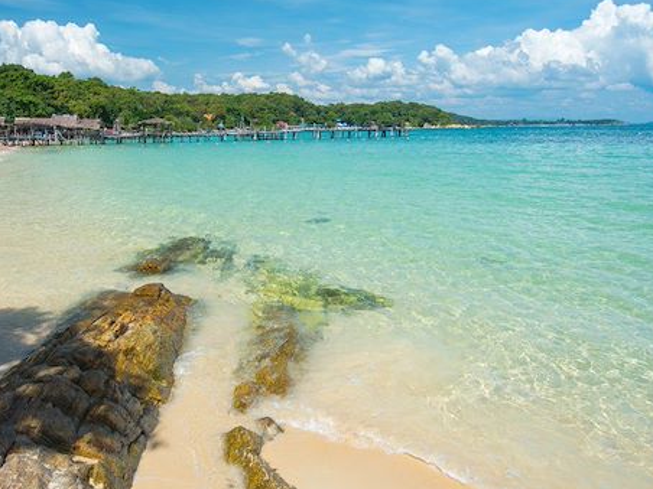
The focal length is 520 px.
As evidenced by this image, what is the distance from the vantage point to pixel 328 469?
5.01m

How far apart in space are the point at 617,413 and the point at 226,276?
7.30 metres

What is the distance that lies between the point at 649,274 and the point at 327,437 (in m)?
9.47

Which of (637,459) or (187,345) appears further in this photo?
(187,345)

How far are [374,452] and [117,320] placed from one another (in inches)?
148

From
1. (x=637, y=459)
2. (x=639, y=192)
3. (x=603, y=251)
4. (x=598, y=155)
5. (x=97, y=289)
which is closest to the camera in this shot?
(x=637, y=459)

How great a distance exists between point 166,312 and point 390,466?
14.0 feet

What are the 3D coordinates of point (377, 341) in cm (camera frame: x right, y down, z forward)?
(74, 150, 813)

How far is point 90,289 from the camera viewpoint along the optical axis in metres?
9.67

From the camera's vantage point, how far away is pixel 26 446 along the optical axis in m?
3.59

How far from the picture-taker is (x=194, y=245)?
13.5 meters

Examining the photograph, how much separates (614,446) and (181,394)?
4.79 meters

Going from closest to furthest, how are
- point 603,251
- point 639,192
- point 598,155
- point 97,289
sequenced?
point 97,289, point 603,251, point 639,192, point 598,155

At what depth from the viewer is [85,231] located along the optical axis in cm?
1505

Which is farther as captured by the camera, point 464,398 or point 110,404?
point 464,398

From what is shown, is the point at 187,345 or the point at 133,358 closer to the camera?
the point at 133,358

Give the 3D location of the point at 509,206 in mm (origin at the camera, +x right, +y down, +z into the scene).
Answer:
(6769, -1384, 21114)

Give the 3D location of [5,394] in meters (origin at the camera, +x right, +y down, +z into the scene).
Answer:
(-2.78, 1.30, 4.11)

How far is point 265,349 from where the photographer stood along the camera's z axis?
739 centimetres

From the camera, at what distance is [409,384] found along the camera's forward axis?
6883 millimetres

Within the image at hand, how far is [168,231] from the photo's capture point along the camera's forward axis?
1572cm

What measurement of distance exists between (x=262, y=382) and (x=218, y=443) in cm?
133

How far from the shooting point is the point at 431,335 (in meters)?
8.47
